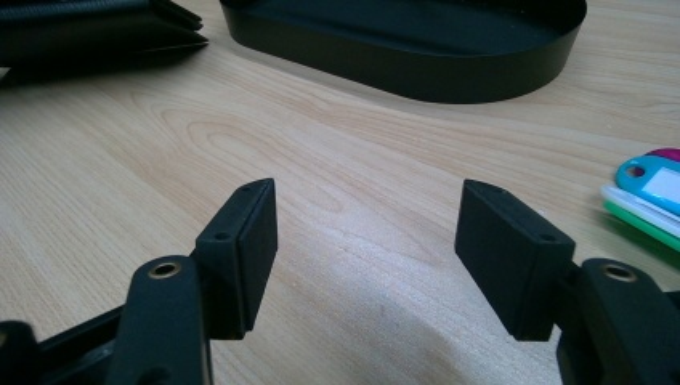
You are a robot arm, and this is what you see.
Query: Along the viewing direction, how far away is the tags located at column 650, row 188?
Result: About 14.6 centimeters
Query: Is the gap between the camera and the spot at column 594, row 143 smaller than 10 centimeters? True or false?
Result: False
